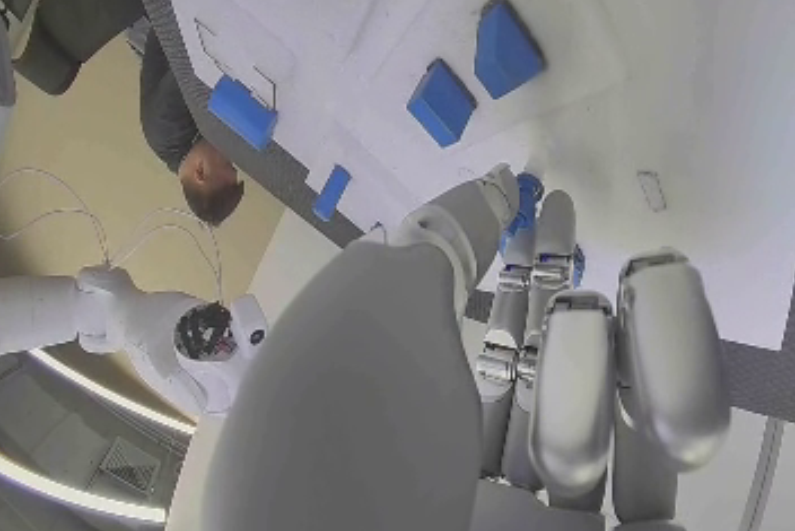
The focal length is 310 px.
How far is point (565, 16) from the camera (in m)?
0.07
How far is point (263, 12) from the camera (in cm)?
12.5
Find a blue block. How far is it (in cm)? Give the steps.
Position in the image: (507, 55)
Edge pixels: (481, 21), (521, 83)
Size in pixels = √((521 - 481)² + (83 - 21)²) = 74 px
Physical size ≈ 1.9 cm
Distance from the camera = focal length × physical size / size in pixels = 310 × 1.9 / 74 = 8.0 cm
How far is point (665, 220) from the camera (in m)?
0.11
